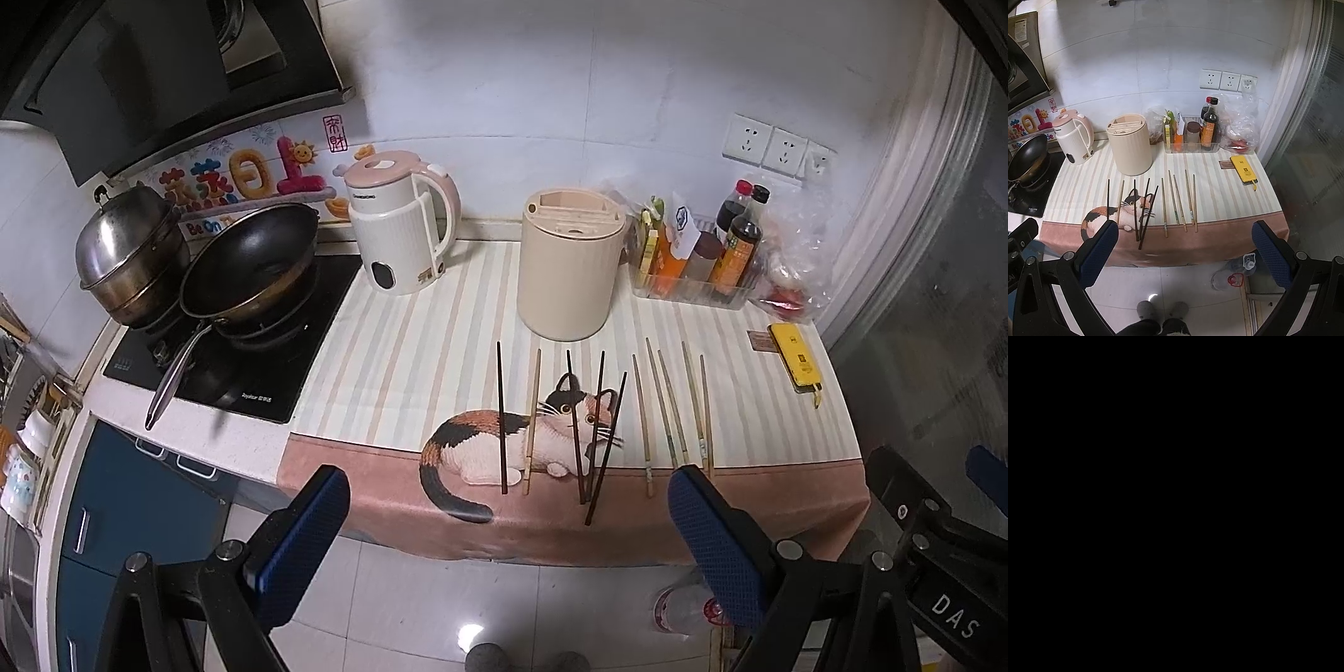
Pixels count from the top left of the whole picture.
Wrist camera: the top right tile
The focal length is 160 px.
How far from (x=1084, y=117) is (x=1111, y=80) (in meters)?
0.178

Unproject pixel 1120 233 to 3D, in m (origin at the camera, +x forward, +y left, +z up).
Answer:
(0.431, 0.171, -0.195)

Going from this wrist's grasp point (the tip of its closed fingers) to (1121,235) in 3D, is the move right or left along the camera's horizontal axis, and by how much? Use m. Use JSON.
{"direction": "left", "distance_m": 0.174}

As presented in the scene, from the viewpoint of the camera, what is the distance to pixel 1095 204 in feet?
1.615

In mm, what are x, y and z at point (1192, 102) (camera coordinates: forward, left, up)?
(633, -67, 281)

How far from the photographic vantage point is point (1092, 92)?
54.9 centimetres

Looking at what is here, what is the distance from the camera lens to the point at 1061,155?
65.8cm

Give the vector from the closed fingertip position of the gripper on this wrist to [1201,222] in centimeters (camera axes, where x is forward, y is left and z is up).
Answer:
(33.3, -6.8, -12.5)

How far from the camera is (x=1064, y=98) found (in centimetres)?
53.9

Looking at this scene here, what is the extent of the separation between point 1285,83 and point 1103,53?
690mm

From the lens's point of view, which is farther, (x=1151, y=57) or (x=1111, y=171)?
(x=1111, y=171)

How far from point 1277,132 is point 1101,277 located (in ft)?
4.618

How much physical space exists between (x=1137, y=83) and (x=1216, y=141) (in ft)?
1.301

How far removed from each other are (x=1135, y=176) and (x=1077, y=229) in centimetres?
29.0

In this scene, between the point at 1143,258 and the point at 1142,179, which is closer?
the point at 1143,258

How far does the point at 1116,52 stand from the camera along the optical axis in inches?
17.38

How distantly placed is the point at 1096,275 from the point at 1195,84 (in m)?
0.652

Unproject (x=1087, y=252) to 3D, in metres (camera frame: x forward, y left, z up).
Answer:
(0.071, 0.051, -0.047)

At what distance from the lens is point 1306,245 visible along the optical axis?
43.8 cm

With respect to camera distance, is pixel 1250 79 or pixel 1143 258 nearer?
pixel 1143 258

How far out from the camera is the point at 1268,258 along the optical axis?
7.7 cm

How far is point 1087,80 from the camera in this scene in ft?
1.647

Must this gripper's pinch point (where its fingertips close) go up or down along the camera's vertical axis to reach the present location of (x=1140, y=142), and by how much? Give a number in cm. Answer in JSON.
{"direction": "up", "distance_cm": 12.4}

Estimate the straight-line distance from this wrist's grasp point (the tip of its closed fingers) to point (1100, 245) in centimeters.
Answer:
7.2

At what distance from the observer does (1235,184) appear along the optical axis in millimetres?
557
